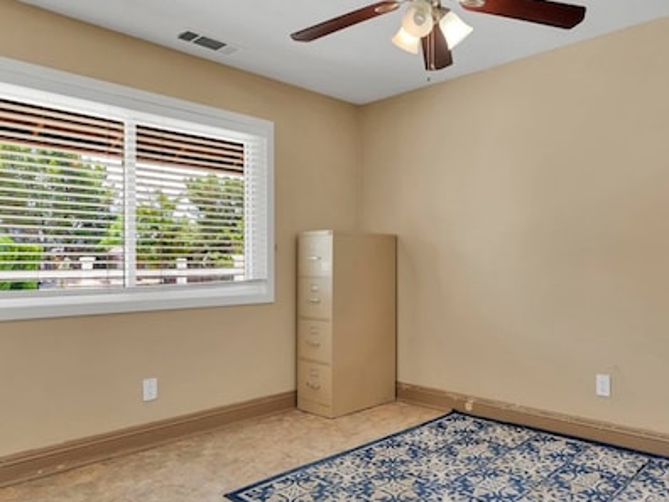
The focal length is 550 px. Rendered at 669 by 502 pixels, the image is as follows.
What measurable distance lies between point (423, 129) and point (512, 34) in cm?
114

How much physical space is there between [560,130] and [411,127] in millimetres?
1241

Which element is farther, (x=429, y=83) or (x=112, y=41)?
(x=429, y=83)

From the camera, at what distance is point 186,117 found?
3.61 metres

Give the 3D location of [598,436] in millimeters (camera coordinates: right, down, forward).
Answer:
(1576, 1105, 3094)

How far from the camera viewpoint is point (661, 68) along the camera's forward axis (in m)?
2.86

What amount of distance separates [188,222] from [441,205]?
1.79 m

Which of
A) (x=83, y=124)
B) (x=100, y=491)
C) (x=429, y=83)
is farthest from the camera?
(x=429, y=83)

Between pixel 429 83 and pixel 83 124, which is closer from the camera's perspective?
pixel 83 124

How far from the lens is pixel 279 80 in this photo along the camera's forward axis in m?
4.07

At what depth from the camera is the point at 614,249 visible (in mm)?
3067

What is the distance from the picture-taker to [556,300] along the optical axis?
3.32 meters

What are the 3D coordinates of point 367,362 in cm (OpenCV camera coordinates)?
(26, 83, 404)

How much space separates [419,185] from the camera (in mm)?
4168

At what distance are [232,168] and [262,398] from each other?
1.64 m

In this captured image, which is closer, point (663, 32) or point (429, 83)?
point (663, 32)

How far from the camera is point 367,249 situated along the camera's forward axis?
4.09 metres

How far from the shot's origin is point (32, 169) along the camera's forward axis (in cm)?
305

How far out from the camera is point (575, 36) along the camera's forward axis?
10.3ft

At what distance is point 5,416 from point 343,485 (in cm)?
172

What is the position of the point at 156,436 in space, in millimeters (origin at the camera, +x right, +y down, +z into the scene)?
(-1051, 1114, 3404)

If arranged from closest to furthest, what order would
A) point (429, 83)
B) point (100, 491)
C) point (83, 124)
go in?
point (100, 491)
point (83, 124)
point (429, 83)

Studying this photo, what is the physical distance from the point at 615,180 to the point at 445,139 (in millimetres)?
1311
